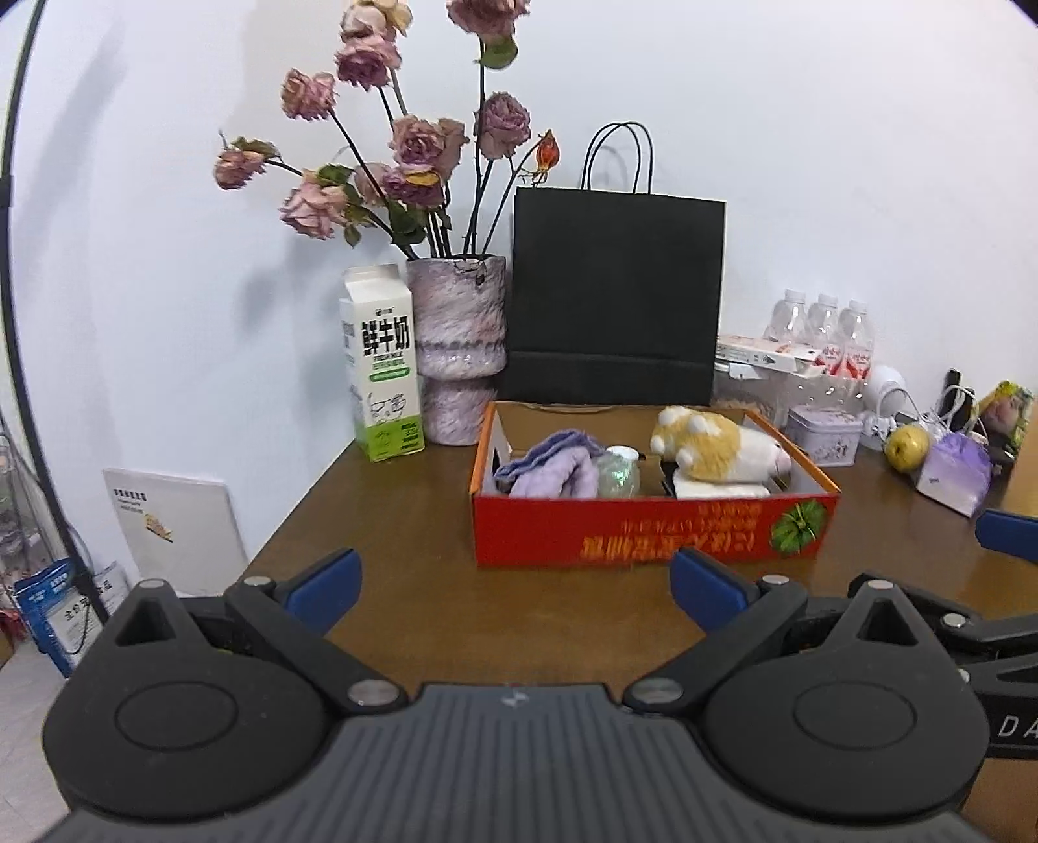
Prompt: Consider two statements: the yellow-and-white plush toy is to the right of the yellow fruit at pixel column 907, row 447, and the yellow-and-white plush toy is to the left of the yellow fruit at pixel column 907, row 447. Which statement fails, the second claim or the first claim?
A) the first claim
B) the second claim
Response: A

Prompt: Suppose the yellow fruit at pixel column 907, row 447 and the shiny greenish ball swapped positions. From the camera's view, which side of the shiny greenish ball would the yellow fruit at pixel column 907, row 447 sit on, right or left?
A) left
B) right
Response: A

Prompt: Which way, left or right, should you tell someone standing in front of the camera and facing it to turn so the yellow-and-white plush toy is straight ahead?
A) right
B) left
Response: B

